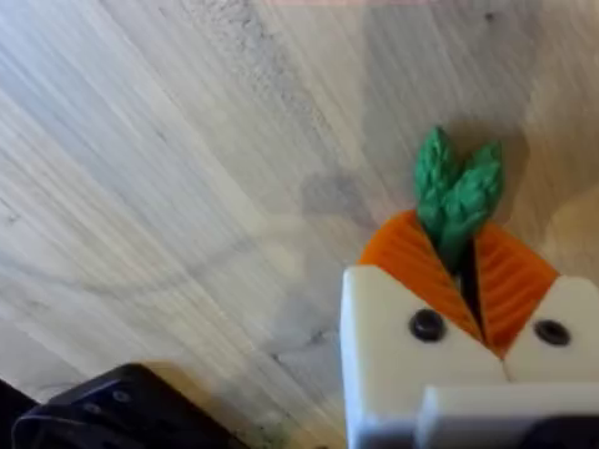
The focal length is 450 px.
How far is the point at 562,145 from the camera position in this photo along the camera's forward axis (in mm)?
163

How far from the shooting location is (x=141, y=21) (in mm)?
152

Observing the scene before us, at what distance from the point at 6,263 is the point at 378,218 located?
159 millimetres

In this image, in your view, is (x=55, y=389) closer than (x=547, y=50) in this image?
No

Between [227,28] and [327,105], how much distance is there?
4.1 centimetres

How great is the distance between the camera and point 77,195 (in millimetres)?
186

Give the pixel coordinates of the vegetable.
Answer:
(458,188)

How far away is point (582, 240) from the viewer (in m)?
0.18

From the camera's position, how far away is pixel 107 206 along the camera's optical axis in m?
0.19

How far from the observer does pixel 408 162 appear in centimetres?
17.0

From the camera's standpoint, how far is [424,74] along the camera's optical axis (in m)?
0.15

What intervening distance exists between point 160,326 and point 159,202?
6.4cm

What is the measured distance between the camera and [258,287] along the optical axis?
0.20 meters

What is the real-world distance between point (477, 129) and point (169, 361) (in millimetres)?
175

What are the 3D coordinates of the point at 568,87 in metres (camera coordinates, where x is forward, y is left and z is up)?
(0.152, -0.093, 0.047)

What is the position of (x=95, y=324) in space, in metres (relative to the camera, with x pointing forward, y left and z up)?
(0.216, 0.094, -0.046)

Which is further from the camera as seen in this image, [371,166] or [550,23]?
[371,166]

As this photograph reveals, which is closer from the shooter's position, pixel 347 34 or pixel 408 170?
pixel 347 34
